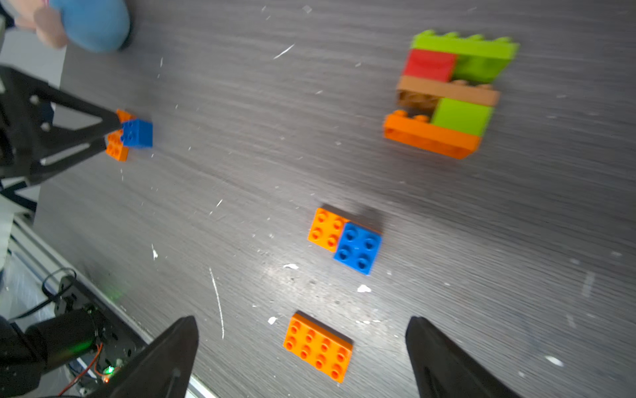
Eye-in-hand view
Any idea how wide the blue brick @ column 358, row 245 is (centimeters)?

about 3.1 centimeters

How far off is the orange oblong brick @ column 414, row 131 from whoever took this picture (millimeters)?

about 166 millimeters

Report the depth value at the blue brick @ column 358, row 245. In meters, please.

about 0.182 meters

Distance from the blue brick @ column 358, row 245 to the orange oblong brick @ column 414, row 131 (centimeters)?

about 9.1 centimeters

